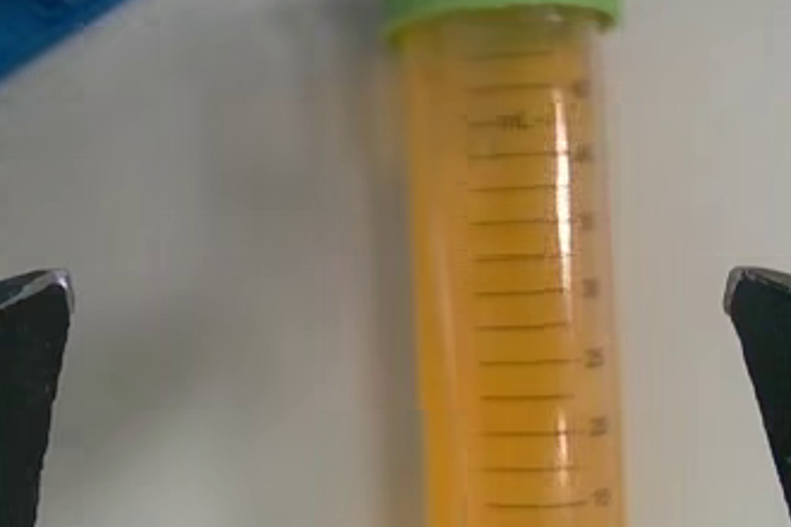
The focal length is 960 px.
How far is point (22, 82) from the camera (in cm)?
16.5
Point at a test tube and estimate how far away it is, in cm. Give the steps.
Position in the image: (502, 8)
Edge pixels: (418, 359), (615, 356)
Size in the image = sqrt((615 - 418)**2 + (359 - 356)**2) = 197 px
Actual size ~ 2.8 cm
Distance from the camera = focal length * actual size / size in the image = 960 * 2.8 / 197 = 13.6 cm
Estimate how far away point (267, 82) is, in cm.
16.0
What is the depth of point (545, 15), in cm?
13.0
